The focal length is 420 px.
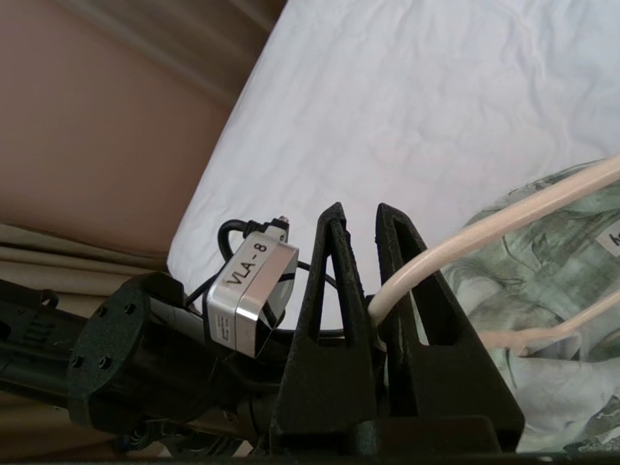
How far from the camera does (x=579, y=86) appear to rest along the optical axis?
19.28 inches

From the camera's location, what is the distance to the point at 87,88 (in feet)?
4.406

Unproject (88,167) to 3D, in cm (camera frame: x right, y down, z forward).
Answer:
(-74.6, -21.8, 143.7)

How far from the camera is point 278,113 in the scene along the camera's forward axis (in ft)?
2.814

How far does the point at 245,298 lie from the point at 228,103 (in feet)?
5.110

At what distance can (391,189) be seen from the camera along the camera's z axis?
63.7 centimetres

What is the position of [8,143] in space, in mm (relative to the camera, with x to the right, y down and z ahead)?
(-904, -266, 1287)

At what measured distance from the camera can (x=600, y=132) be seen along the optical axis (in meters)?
0.464

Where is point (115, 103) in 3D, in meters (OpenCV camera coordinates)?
(-0.640, -0.426, 1.405)

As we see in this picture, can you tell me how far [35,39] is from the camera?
47.97 inches

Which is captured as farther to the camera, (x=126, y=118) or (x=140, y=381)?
(x=126, y=118)

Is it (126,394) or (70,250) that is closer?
(126,394)

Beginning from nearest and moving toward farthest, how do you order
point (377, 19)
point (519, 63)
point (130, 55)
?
1. point (519, 63)
2. point (377, 19)
3. point (130, 55)

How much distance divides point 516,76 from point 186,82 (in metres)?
1.245

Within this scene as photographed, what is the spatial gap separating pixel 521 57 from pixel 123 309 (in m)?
0.573

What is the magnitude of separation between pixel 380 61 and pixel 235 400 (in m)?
0.625

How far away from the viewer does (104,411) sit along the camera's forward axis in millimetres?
233

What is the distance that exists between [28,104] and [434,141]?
124.6cm

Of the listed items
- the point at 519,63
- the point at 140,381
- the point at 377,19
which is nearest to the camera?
the point at 140,381

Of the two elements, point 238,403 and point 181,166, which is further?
point 181,166

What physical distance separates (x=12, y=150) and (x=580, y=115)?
1.480 m

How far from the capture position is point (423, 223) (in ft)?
1.915

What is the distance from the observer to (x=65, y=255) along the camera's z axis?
1483 millimetres
